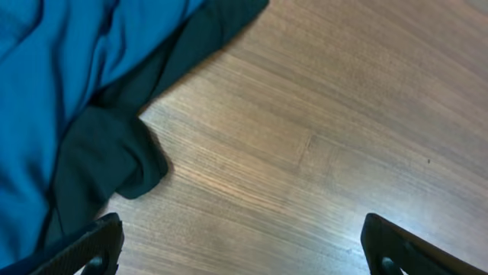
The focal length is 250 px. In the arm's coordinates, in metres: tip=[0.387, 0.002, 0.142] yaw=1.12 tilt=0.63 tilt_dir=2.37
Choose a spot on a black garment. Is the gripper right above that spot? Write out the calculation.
Black garment: at (110, 159)
Where the gripper would land: (208, 193)
Error right in the image: about -0.079 m
Error up in the image: about 0.030 m
Image right, in the arm's axes = (cos(yaw), sin(yaw)) = (cos(1.12), sin(1.12)) = (0.436, 0.900)
Image up, in the arm's axes = (-sin(yaw), cos(yaw)) = (-0.900, 0.436)
Move = error right * image right + error up * image up = -0.079 * (0.436, 0.900) + 0.030 * (-0.900, 0.436) = (-0.061, -0.058) m
Goal = tip + move = (0.387, 0.002) + (-0.061, -0.058) = (0.326, -0.056) m
Distance to move = sqrt((-0.061)^2 + (-0.058)^2) = 0.084 m
Lined up (within 0.02 m)? 0.084 >= 0.02, so no
